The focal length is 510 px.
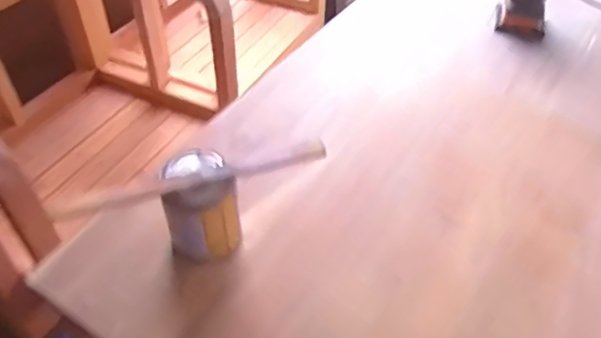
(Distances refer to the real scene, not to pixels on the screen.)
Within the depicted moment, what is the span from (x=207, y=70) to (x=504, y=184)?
52.24 inches

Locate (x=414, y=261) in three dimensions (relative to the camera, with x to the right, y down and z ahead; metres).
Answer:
(0.168, 0.136, 0.744)

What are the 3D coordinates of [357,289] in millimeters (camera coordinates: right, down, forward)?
(79, 169, 707)

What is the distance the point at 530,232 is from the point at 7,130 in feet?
5.040

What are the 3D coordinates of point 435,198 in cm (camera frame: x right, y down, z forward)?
(22.7, 5.0, 85.0)

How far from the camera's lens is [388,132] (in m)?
0.962

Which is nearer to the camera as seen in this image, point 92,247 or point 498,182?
point 92,247

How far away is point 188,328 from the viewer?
26.30 inches

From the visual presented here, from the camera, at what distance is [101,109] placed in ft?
5.479

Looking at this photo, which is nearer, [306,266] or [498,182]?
[306,266]

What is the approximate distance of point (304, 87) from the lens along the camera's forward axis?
3.443ft

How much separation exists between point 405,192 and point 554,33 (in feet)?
2.257

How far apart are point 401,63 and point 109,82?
1.040 m

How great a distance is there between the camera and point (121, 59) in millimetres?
1926

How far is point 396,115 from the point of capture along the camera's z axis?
0.998 meters

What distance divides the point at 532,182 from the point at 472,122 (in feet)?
0.527

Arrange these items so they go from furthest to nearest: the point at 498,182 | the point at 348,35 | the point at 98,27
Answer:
1. the point at 98,27
2. the point at 348,35
3. the point at 498,182

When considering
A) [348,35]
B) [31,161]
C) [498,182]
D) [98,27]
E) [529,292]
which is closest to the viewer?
[529,292]

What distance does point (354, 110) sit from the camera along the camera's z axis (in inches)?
39.78

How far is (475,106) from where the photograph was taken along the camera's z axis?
1.004 metres

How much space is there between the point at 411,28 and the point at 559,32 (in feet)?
1.199

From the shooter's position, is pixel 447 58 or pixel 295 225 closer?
pixel 295 225

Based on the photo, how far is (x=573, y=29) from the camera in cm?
124.4
